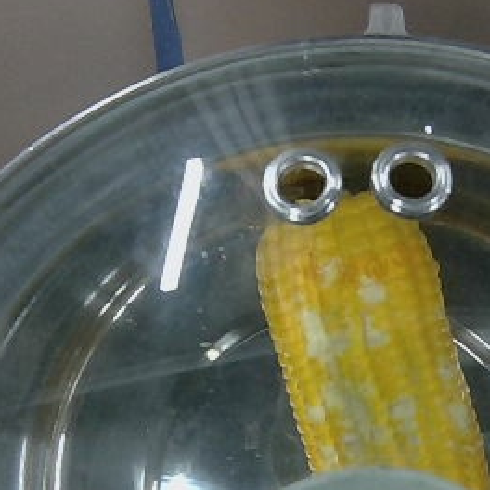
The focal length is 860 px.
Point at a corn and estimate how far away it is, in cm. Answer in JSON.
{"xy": [346, 281], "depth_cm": 22.3}
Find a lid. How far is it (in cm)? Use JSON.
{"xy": [69, 412], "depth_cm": 25.0}
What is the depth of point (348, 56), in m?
0.191
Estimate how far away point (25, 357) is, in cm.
22.4
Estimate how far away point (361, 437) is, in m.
0.227
